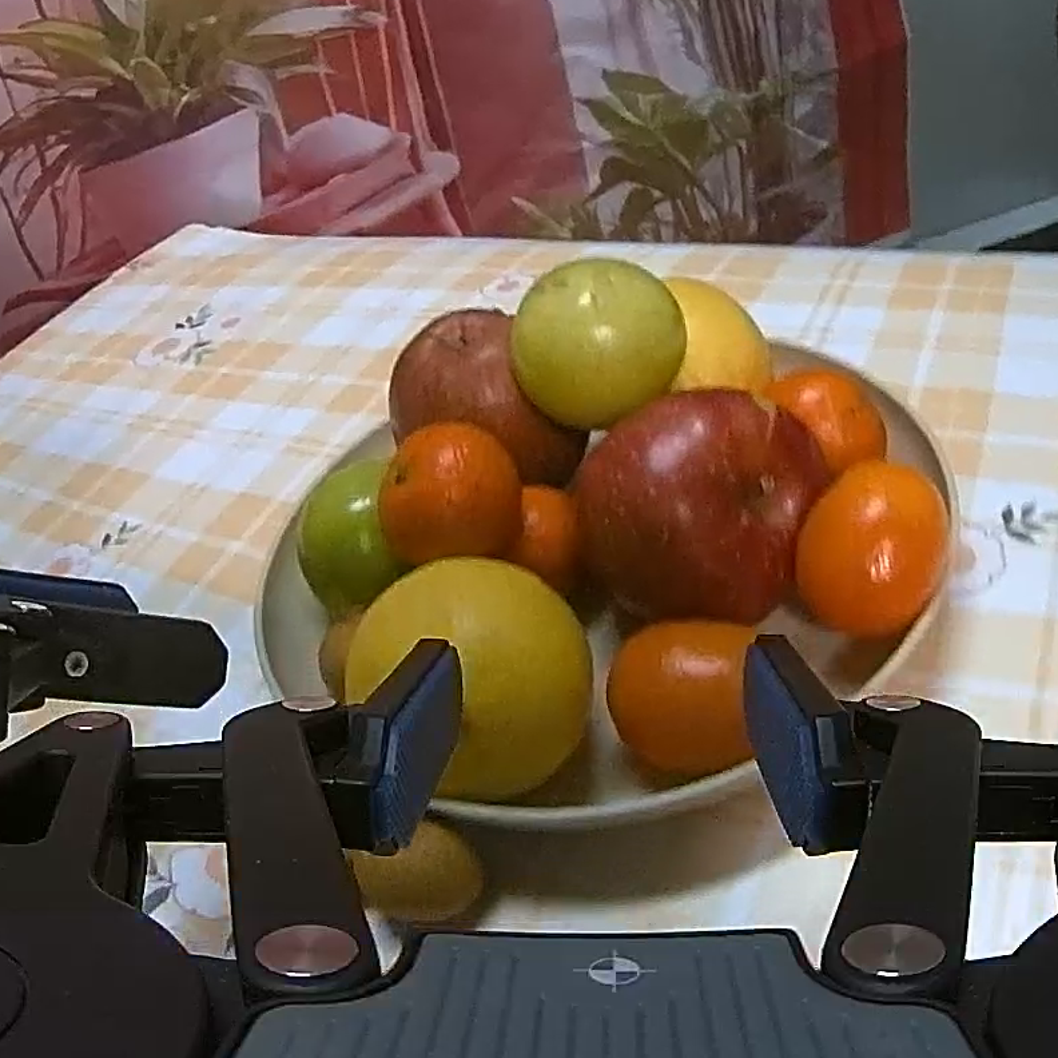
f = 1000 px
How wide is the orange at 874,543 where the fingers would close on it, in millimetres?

Probably around 36 millimetres.

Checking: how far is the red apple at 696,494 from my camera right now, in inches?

Looks like 9.0 inches.

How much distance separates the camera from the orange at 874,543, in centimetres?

21.8 centimetres, roughly.

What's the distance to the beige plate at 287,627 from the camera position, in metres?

0.268 metres, roughly.

